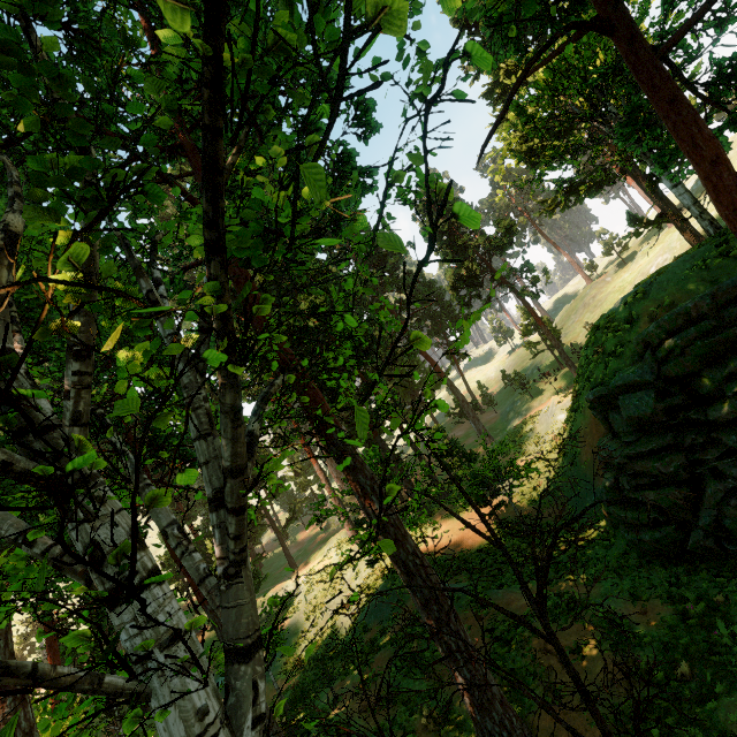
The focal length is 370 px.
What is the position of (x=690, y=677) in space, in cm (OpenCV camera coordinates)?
(745, 716, 853)

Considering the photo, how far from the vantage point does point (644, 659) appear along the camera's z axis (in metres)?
8.82

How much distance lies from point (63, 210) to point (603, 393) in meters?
15.8

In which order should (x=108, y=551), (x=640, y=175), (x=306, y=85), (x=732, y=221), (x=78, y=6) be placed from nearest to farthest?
(x=108, y=551)
(x=306, y=85)
(x=732, y=221)
(x=78, y=6)
(x=640, y=175)

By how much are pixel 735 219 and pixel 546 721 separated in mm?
12976

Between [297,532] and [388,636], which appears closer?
[388,636]

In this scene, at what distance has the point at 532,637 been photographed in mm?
11820

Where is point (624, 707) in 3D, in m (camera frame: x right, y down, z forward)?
(5.95, 7.88, 8.56)

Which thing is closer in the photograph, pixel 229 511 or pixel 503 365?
pixel 229 511

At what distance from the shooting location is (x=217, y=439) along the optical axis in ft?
14.5

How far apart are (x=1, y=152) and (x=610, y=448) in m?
18.1

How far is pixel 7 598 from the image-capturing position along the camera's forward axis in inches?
195

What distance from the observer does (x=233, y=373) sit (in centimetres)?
343

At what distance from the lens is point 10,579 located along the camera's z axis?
199 inches

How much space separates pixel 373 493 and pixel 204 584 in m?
6.08

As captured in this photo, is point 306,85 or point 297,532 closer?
point 306,85

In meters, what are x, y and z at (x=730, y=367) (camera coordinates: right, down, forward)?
(9.81, -0.02, 9.98)

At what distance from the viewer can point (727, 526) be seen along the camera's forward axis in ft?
32.9

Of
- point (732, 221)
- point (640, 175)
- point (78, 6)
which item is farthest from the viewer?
point (640, 175)

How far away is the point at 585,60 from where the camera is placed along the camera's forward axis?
14.4 m

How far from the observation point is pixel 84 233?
2605mm

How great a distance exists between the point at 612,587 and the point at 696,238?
71.6 ft

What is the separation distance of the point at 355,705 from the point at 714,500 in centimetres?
1373
